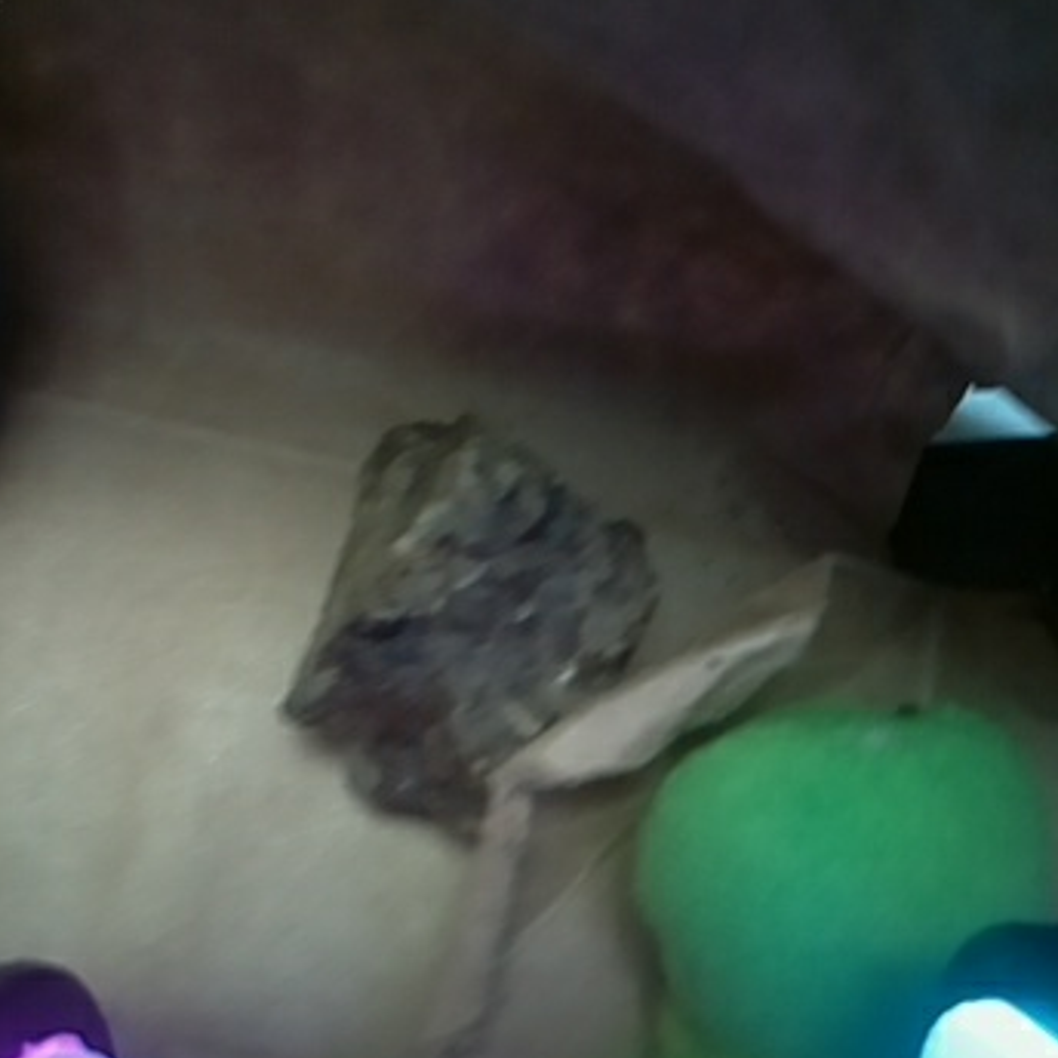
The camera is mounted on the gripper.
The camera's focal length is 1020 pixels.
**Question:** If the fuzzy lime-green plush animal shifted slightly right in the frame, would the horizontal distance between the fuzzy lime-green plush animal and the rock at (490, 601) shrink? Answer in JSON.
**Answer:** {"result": "no"}

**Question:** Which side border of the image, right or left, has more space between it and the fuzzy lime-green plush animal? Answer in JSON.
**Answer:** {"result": "left"}

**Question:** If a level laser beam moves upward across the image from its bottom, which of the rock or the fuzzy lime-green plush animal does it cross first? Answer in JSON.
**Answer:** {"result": "the fuzzy lime-green plush animal"}

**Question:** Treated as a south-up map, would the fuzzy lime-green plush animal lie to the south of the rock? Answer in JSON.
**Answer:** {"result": "no"}

